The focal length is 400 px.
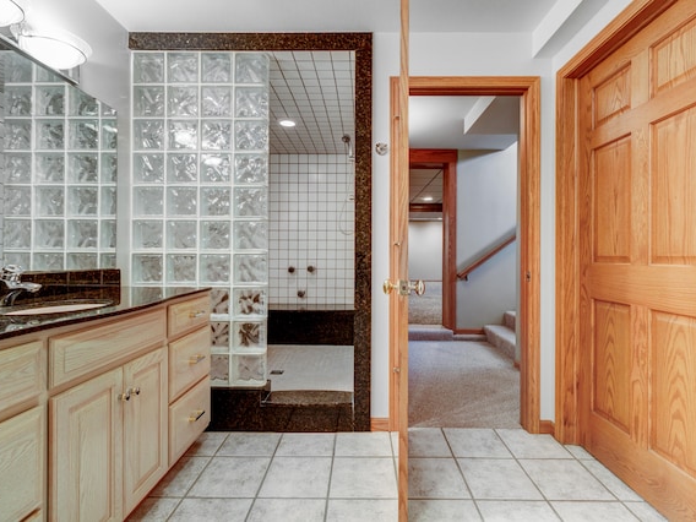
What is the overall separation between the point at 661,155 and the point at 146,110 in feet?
7.83

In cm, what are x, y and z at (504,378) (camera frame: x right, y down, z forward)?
(119, 89, 306)

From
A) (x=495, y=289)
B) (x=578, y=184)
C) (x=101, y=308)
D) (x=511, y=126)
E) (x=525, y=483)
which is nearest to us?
(x=101, y=308)

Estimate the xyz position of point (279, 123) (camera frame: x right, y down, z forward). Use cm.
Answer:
(-57, -117, 343)

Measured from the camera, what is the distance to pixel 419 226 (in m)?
10.9

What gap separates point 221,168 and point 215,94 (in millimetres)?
396

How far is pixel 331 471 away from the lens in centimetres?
175

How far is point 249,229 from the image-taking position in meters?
2.21

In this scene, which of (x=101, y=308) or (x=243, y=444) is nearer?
(x=101, y=308)

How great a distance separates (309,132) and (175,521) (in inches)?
122

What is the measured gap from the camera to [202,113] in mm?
2177

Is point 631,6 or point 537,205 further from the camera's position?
point 537,205

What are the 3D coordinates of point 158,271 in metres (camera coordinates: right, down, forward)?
(-1.03, 0.06, 2.21)

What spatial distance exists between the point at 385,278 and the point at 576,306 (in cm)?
95

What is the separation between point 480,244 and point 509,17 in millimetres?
2784

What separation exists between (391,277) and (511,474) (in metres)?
1.03

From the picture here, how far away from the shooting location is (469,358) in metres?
3.61

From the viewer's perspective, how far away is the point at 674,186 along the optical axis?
1.41 metres

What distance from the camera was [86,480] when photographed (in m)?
1.13

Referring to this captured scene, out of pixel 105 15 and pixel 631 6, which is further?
pixel 105 15

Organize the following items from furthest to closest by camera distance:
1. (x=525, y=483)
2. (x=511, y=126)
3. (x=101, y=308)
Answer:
(x=511, y=126)
(x=525, y=483)
(x=101, y=308)

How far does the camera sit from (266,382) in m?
2.25

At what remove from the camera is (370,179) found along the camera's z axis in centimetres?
213
